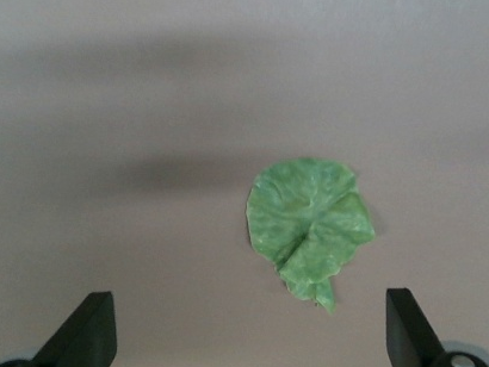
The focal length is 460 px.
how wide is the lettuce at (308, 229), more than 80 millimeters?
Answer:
Yes.
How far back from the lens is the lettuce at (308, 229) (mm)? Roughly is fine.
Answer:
395
